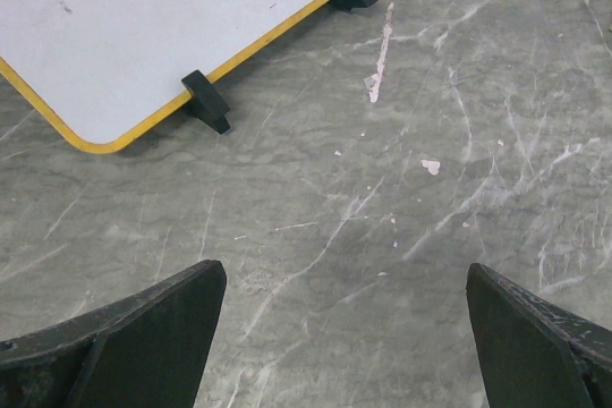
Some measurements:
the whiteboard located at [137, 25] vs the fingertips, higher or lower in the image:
Higher
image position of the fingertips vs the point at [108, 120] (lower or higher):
Lower
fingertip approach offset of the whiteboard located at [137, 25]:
18 centimeters
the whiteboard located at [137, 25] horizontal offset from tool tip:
Left 14 centimeters
